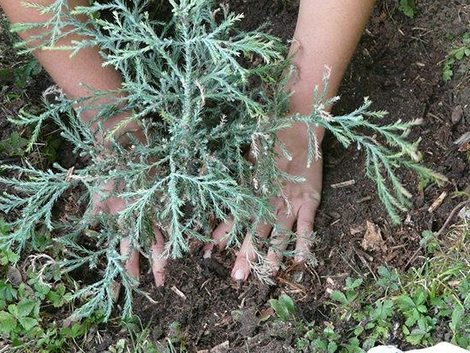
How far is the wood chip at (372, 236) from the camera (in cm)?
233.4
